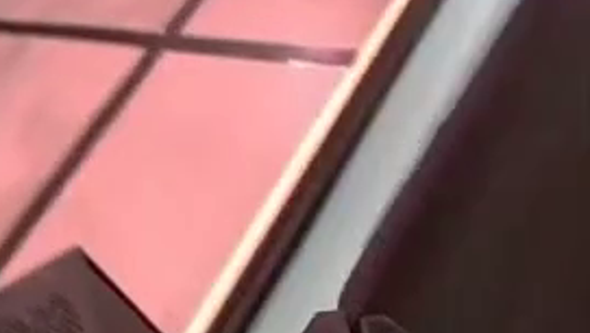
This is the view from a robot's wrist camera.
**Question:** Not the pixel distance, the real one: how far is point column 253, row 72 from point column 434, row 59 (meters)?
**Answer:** 1.544 m

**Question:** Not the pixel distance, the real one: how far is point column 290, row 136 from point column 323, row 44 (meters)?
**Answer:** 0.319 m

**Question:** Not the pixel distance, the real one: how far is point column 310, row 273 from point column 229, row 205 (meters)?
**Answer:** 1.310 m

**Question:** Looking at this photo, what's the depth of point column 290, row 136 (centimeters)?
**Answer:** 186.0 cm

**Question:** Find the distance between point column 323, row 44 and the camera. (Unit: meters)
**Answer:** 2.019 m

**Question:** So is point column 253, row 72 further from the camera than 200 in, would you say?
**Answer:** no

